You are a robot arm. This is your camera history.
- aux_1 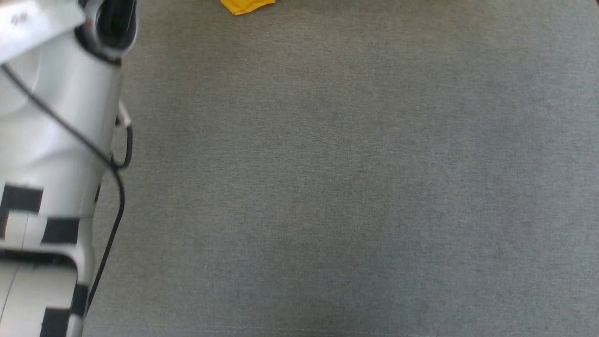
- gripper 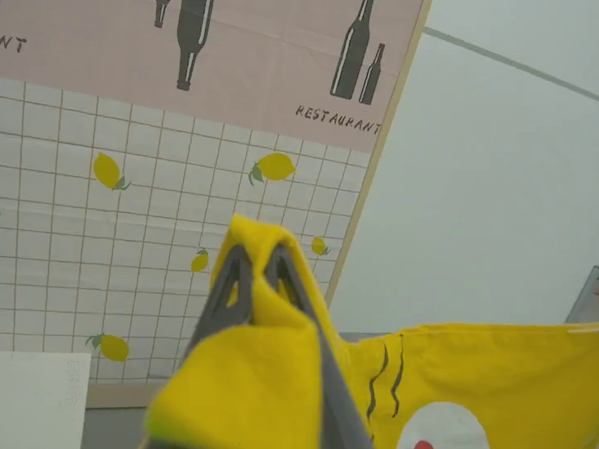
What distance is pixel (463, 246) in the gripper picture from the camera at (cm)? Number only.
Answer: 124.5
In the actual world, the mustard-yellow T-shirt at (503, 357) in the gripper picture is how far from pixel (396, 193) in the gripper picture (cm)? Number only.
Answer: 81.8
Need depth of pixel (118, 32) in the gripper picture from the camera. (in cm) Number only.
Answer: 53.1
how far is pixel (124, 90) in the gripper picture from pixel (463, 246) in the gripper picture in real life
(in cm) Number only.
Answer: 103.6
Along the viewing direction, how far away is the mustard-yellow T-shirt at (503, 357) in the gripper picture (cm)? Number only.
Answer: 27.6
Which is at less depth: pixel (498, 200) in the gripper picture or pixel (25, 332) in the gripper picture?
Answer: pixel (25, 332) in the gripper picture
